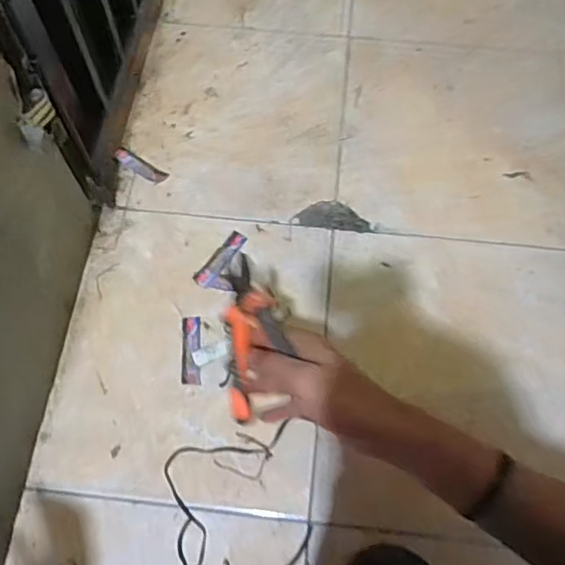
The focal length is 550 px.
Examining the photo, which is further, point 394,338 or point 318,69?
point 318,69

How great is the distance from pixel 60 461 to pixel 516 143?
0.815 m

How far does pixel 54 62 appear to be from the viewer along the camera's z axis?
69.4 centimetres

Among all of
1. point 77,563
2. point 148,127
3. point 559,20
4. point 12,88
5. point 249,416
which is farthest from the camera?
point 559,20

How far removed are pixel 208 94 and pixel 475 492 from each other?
0.760m

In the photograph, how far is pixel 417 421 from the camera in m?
0.397

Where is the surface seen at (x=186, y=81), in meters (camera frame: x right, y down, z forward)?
(-0.165, -0.345, 0.935)

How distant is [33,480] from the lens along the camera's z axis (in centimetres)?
66.1

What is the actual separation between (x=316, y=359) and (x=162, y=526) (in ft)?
1.160

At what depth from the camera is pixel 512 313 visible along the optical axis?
0.768m

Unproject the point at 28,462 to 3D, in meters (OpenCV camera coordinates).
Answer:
(-0.310, 0.220, 0.665)

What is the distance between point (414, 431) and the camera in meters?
0.398

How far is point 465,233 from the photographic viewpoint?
81.9cm

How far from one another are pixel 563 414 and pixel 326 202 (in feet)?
1.427

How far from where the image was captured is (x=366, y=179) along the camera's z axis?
2.782 feet

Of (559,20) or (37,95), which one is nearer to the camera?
(37,95)

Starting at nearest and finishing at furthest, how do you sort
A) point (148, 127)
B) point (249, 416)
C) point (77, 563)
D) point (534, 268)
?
point (249, 416) → point (77, 563) → point (534, 268) → point (148, 127)

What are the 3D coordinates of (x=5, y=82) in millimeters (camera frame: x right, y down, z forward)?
(-269, -194, 531)

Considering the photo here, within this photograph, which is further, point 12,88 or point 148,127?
point 148,127

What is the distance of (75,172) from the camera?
2.325 feet

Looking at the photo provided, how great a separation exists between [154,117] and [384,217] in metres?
0.410

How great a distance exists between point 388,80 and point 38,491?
813mm

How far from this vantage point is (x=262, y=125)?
901 millimetres
